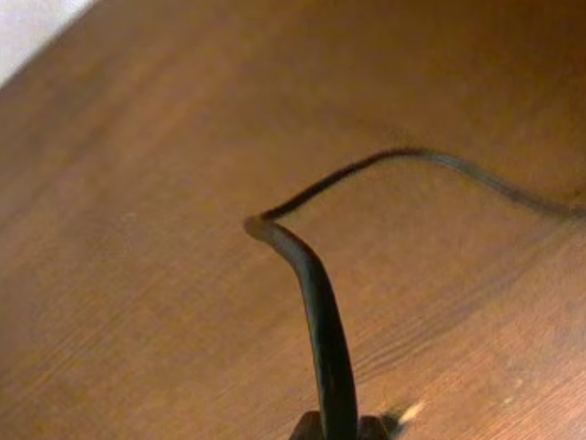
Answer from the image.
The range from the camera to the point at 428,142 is 42 centimetres.
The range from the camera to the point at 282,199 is 45 centimetres.
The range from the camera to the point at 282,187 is 45 centimetres.
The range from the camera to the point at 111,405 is 47 centimetres.
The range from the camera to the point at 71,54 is 53 centimetres.
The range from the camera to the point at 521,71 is 40 centimetres.
